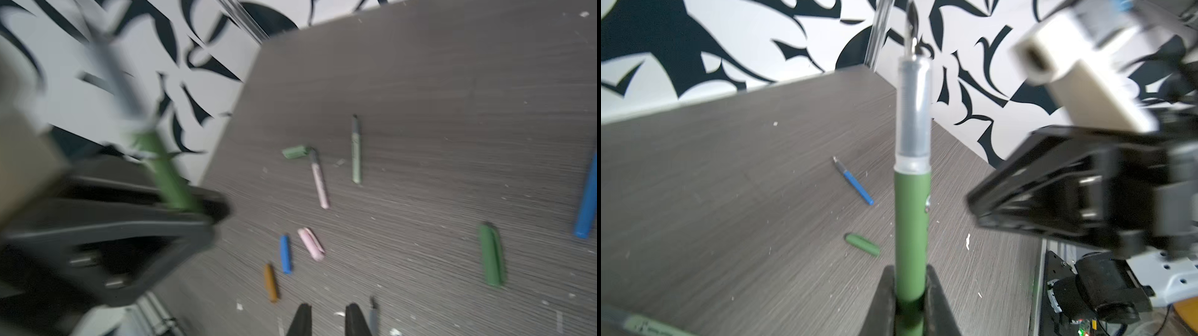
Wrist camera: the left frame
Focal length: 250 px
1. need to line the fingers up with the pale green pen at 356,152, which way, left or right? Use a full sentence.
With respect to the fingers, the pale green pen at 356,152 is located on the right.
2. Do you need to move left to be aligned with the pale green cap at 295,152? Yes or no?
Yes
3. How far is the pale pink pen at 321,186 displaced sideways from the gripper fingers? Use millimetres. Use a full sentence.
With respect to the gripper tips, the lateral displacement of the pale pink pen at 321,186 is 11 mm left.
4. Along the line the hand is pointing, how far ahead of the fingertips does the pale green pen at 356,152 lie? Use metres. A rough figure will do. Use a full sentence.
Measured along the approach axis, the fingertips are short of the pale green pen at 356,152 by 0.31 m.
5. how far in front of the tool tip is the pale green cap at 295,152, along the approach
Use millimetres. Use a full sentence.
Along where the gripper points, the separation between its tips and the pale green cap at 295,152 is 389 mm.
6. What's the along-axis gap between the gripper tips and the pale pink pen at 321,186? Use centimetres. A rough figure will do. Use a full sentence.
Moving straight along its axis, the tool tip reaches the level of the pale pink pen at 321,186 after 30 cm.
